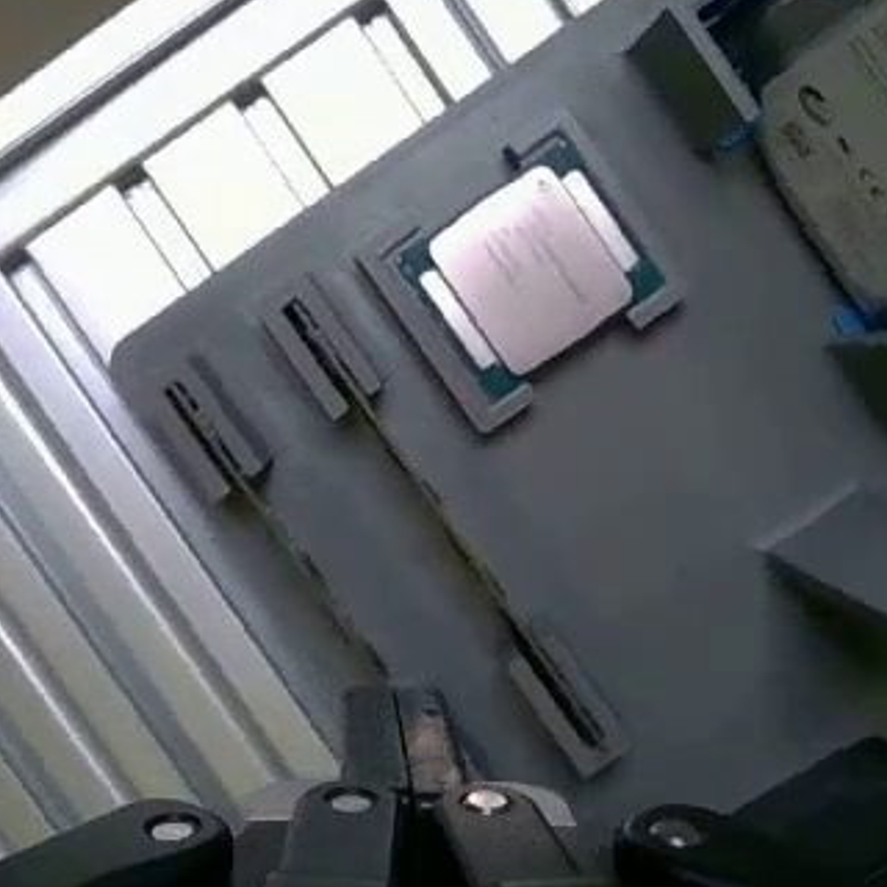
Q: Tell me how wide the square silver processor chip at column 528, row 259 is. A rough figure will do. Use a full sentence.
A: From the image, the width of the square silver processor chip at column 528, row 259 is estimated at 0.04 m.
